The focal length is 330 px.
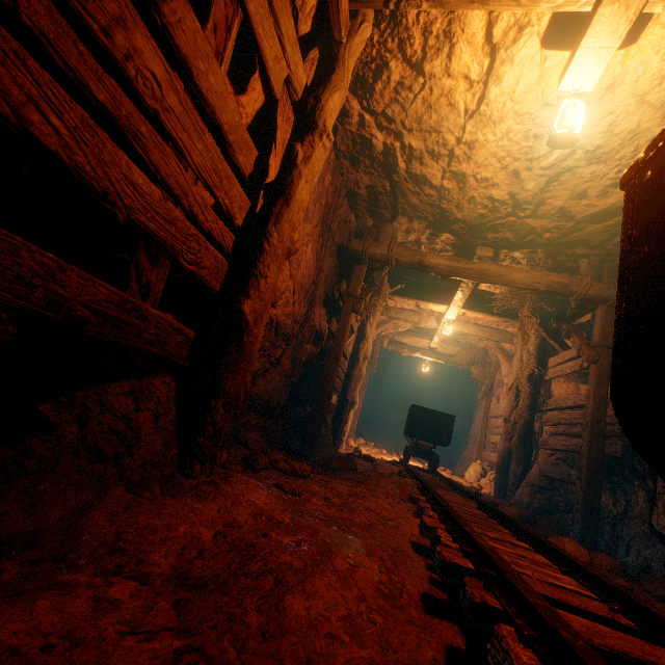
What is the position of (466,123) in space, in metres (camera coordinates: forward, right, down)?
(3.94, 1.58, -2.48)

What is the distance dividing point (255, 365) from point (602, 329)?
544 cm

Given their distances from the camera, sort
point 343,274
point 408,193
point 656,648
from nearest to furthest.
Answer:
point 656,648, point 408,193, point 343,274

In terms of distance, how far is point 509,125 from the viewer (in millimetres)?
3830

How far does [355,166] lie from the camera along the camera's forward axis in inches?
208

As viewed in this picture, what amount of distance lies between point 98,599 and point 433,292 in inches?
315

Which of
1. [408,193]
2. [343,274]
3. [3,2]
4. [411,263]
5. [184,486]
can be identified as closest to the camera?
[3,2]

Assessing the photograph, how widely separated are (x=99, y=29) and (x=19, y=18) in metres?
0.28

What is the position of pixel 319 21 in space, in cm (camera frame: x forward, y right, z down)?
(291, -11, -272)

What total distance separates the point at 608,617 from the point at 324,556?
1370 millimetres

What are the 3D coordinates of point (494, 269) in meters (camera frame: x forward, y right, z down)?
(5.62, 2.73, -1.06)

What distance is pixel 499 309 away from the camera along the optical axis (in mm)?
7430

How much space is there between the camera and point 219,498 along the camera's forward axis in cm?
207

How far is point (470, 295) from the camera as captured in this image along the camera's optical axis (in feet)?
26.1

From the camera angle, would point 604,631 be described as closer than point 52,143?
No

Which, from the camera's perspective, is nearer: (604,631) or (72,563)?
(72,563)

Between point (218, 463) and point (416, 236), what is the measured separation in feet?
18.9

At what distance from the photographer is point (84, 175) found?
1.28 metres

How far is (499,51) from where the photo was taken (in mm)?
3227

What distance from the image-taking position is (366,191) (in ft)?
19.0

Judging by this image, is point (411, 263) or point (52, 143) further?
point (411, 263)

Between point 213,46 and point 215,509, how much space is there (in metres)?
2.64

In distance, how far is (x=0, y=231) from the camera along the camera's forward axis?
1060 millimetres
